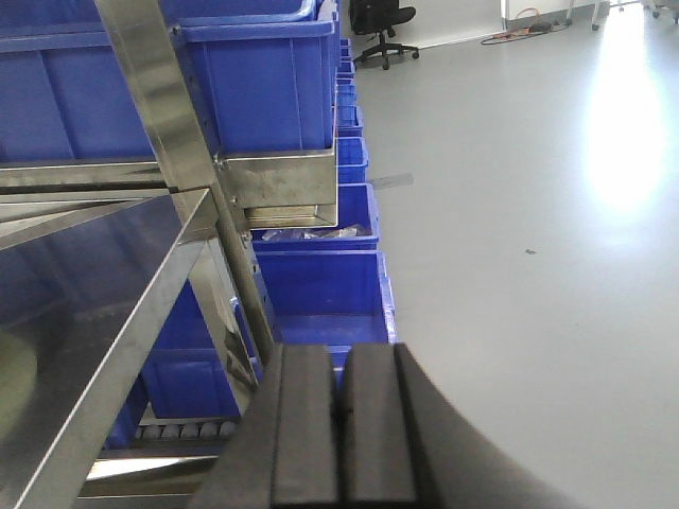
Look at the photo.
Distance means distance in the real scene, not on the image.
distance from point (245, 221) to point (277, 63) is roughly 0.2 m
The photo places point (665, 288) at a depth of 1.5 m.
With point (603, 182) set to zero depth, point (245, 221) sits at -1.4 m.
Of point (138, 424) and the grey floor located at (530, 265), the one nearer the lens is point (138, 424).
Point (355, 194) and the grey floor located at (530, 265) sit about 0.6 m from each other.
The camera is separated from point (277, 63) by 0.6 m.
